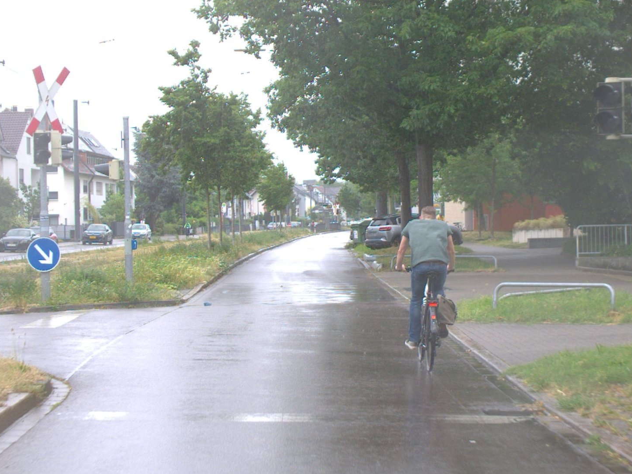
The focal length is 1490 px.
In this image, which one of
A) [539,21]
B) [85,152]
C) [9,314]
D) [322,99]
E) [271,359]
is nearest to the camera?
[271,359]

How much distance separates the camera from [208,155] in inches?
2034

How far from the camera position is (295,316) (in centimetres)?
2332

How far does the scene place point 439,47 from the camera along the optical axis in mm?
44122

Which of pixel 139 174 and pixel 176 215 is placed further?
pixel 139 174

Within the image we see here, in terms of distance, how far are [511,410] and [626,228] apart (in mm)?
32082

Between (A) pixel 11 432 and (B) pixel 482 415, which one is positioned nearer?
(A) pixel 11 432

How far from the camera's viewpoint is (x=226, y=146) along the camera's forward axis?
2008 inches

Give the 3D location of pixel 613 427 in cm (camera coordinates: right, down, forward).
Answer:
(219, 139, 1098)

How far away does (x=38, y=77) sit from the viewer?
25979 millimetres

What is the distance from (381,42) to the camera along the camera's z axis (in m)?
44.6

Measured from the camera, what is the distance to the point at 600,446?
10410mm

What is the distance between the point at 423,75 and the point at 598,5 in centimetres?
609

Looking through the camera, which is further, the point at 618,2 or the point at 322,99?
the point at 322,99

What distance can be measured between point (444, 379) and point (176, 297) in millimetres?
13143

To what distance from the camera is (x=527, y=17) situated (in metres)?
41.4

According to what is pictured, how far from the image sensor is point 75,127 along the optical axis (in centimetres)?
2617

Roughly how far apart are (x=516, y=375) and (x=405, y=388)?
128 cm

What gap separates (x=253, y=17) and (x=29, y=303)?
64.9 ft

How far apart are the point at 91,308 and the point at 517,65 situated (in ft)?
61.3

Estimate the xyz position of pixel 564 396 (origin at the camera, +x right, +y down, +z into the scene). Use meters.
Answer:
(2.16, 1.38, 13.04)

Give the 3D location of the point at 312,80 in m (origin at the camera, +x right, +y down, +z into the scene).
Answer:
(-0.13, -5.22, 50.20)

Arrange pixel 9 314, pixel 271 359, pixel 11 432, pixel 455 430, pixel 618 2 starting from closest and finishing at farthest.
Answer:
pixel 11 432
pixel 455 430
pixel 271 359
pixel 9 314
pixel 618 2
